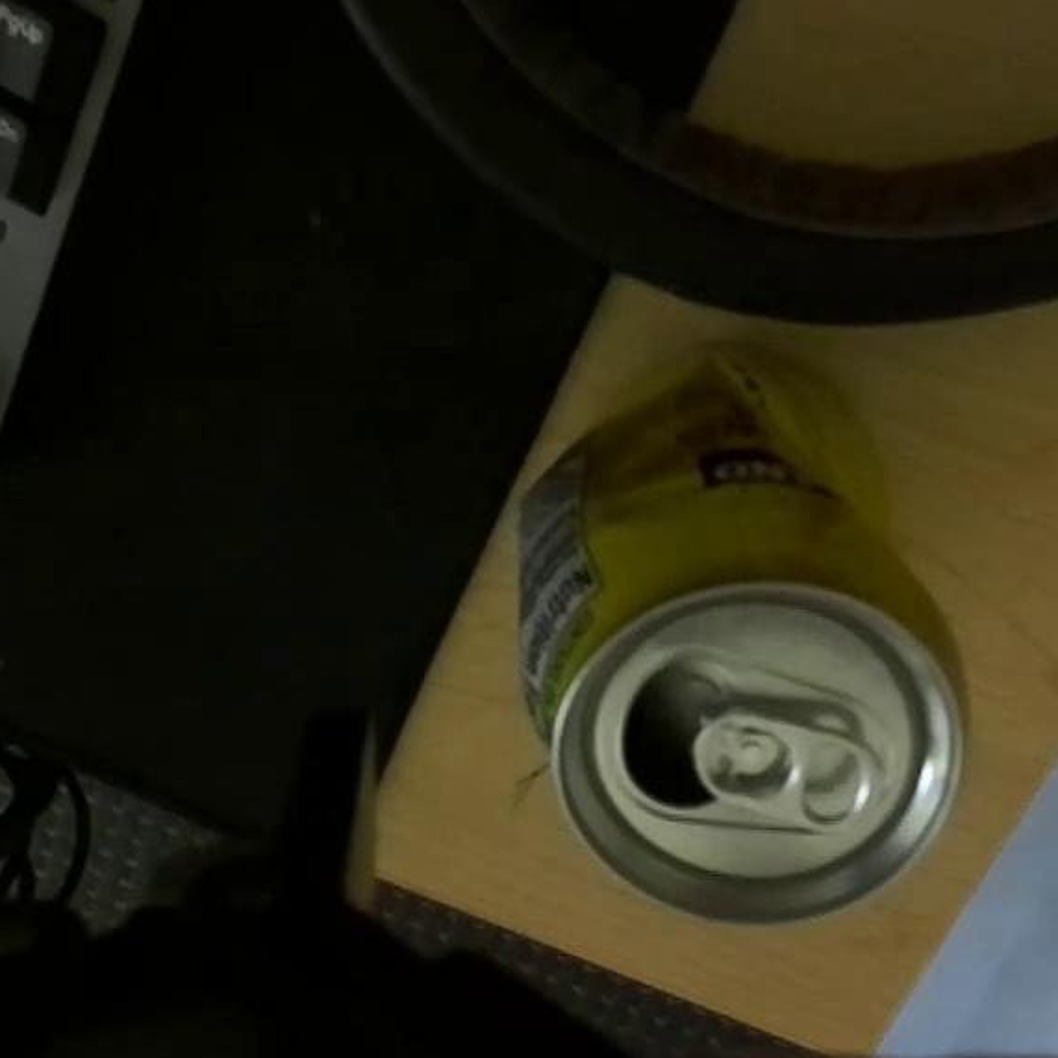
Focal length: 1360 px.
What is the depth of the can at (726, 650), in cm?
18.5
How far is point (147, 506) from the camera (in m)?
0.309
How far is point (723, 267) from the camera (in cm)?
22.8
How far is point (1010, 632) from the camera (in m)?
0.301
